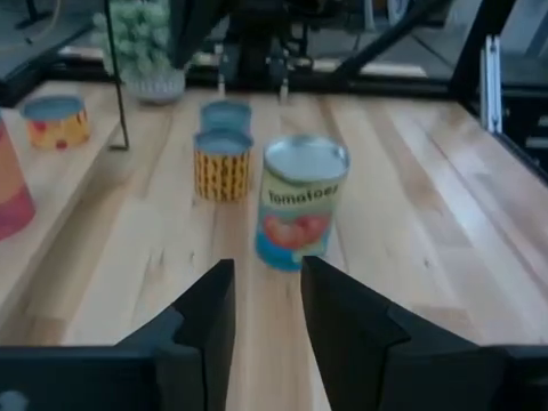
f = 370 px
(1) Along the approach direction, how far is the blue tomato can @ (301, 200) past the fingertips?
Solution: 6.5in along the approach axis.
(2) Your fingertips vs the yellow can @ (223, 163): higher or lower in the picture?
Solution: In the picture, the fingertips appear lower than the yellow can @ (223, 163).
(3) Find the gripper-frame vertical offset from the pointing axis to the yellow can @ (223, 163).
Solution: Move 1.1in down.
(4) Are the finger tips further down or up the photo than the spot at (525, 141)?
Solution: In the photo, the finger tips appear further down.
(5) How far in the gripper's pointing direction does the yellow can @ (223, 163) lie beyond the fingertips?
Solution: 10.4in.
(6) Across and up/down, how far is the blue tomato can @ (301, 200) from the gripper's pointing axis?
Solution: Move the gripper 1.6in right and 1.3in down.
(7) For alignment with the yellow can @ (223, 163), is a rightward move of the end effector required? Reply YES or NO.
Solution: NO
